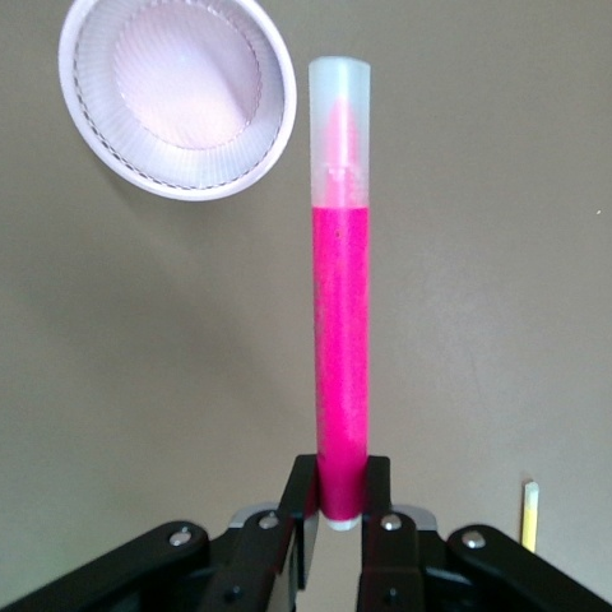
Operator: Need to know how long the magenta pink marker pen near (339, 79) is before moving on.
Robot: 13.2 cm
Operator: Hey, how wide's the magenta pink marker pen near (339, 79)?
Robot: 1.5 cm
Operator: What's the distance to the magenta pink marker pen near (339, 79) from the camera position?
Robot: 12.4 cm
